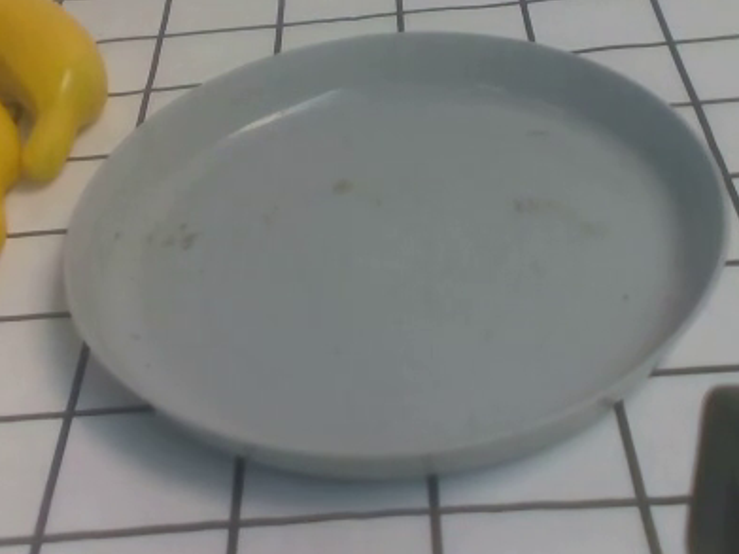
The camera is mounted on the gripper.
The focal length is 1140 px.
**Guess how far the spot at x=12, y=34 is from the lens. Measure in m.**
I'd say 0.419 metres.

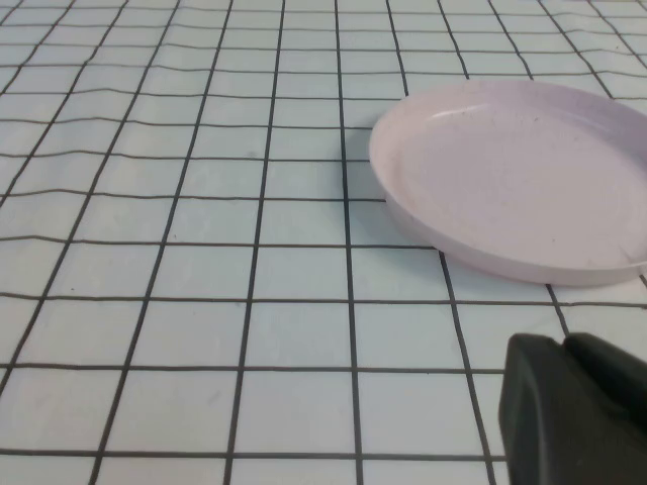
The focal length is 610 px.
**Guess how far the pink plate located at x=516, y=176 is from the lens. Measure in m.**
I'd say 0.359 metres.

